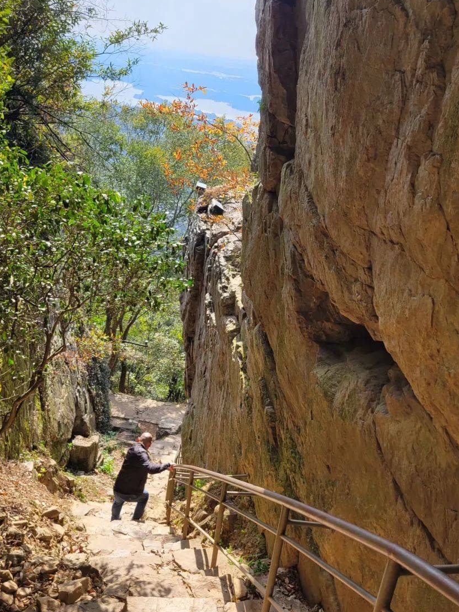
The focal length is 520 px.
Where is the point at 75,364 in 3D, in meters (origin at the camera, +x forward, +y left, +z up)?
(12.88, 3.89, -1.47)

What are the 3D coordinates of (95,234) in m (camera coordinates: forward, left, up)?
(6.20, 1.63, 0.86)

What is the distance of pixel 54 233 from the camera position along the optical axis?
6.28m

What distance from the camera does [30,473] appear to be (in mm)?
8299

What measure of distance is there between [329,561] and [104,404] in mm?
14286

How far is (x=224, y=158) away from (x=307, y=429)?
1665 centimetres

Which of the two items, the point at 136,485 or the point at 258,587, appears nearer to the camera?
the point at 258,587

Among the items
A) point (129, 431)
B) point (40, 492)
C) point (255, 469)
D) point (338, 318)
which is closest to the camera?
point (338, 318)

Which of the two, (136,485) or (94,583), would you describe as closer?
(94,583)

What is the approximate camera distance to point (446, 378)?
273 cm

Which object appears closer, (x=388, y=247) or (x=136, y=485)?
(x=388, y=247)

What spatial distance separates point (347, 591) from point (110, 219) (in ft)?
15.0

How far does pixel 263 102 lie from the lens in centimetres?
620

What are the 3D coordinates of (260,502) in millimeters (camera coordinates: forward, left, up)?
(6317, -372, -2420)

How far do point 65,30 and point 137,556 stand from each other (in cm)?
1052

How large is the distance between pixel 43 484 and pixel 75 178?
527 cm

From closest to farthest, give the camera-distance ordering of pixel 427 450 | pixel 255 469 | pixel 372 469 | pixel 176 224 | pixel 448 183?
pixel 448 183 < pixel 427 450 < pixel 372 469 < pixel 255 469 < pixel 176 224

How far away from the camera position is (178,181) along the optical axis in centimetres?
2295

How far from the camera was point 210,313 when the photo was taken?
11.9 meters

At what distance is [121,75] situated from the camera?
12.3 meters

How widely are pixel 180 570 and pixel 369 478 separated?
2.70 m

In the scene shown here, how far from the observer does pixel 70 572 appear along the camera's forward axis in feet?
16.9

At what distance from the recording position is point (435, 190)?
2.68 meters
